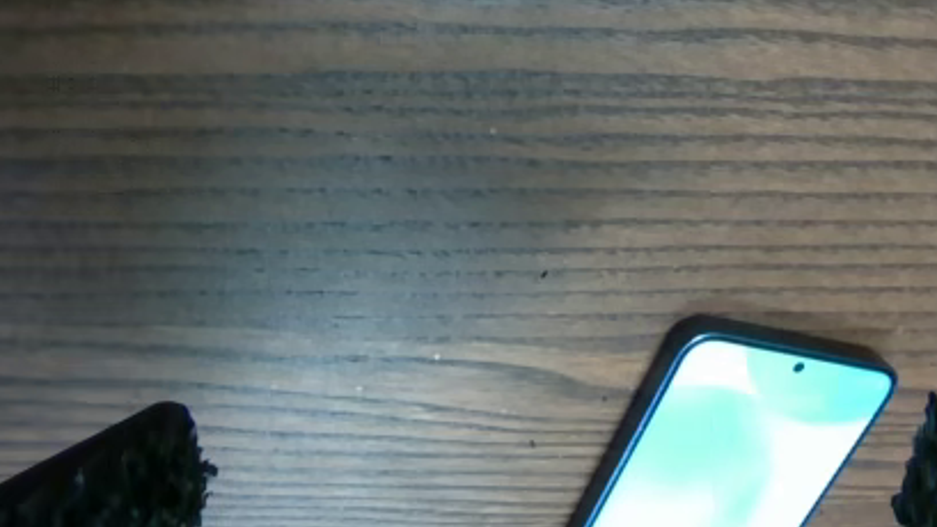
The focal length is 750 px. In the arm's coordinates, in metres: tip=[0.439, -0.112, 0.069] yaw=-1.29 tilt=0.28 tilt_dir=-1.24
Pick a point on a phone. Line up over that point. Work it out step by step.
Phone: pixel (759, 402)
Spot straight below the gripper: (464, 195)
Error right in the image ≈ 0.076 m
Error up in the image ≈ -0.069 m
Image right, in the arm's axes = (cos(yaw), sin(yaw)) = (cos(-1.29), sin(-1.29)) = (0.277, -0.961)
Image up, in the arm's axes = (-sin(yaw), cos(yaw)) = (0.961, 0.277)
Move = error right * image right + error up * image up = 0.076 * (0.277, -0.961) + (-0.069) * (0.961, 0.277) = (-0.045, -0.092) m
New position = tip + move = (0.439, -0.112) + (-0.045, -0.092) = (0.394, -0.204) m
Distance to move = sqrt((-0.045)^2 + (-0.092)^2) = 0.102 m
Lined up before the move (within 0.02 m)? 0.102 >= 0.02, so no
